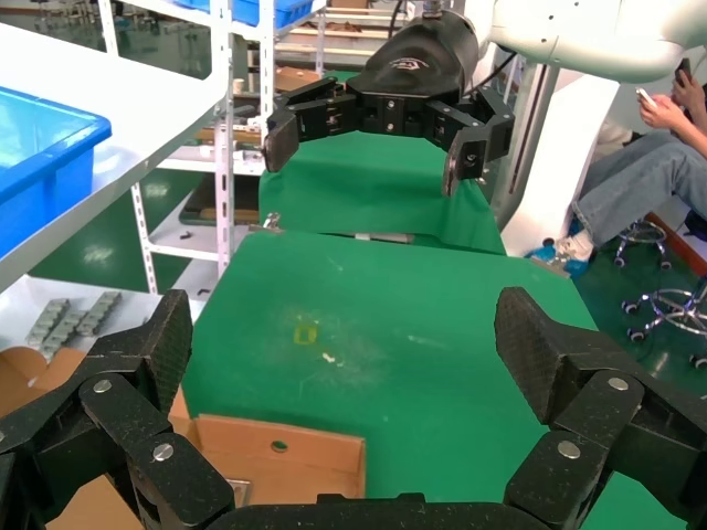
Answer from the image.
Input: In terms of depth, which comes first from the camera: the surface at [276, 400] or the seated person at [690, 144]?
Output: The surface at [276, 400].
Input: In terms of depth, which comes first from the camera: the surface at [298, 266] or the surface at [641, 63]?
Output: The surface at [641, 63].
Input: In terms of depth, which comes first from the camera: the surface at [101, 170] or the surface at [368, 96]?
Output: The surface at [368, 96].
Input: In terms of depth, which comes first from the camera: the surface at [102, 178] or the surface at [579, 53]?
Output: The surface at [102, 178].
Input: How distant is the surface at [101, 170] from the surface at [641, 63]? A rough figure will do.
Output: ~23 in.
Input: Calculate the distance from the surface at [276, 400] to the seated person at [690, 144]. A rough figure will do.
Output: ~70 in.
